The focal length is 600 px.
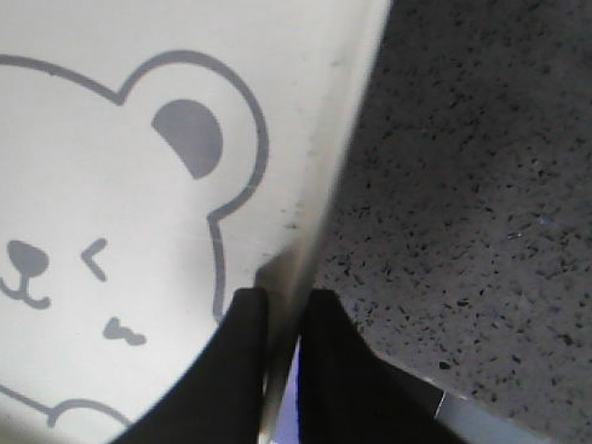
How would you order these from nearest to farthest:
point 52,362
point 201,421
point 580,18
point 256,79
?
point 201,421 < point 256,79 < point 52,362 < point 580,18

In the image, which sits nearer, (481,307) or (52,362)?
(52,362)

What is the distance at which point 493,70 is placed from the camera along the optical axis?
196 millimetres

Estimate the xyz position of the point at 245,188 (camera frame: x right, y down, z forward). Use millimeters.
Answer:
(-10, -7, 119)

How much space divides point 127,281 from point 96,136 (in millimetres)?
33

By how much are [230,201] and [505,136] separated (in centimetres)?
11.5

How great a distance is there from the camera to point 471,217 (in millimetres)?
204

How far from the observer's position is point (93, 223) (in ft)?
0.436

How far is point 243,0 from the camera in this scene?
0.364 feet

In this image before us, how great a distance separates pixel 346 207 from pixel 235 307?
11.6 centimetres

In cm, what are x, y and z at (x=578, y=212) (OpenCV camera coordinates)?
(9.0, -0.3, 19.4)

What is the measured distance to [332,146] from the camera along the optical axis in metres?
0.113

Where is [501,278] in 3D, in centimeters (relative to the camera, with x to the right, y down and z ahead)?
(6.9, 1.9, 20.3)

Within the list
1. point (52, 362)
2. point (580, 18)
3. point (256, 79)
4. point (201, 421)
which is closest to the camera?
point (201, 421)

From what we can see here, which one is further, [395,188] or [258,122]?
[395,188]

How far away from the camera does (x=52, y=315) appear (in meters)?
0.143

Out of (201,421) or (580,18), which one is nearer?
(201,421)

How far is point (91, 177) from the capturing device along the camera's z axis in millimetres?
130

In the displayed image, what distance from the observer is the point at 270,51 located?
11.1 cm

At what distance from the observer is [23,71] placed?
12.9cm

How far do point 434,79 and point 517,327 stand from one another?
0.087m

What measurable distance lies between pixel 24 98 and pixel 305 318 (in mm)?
81
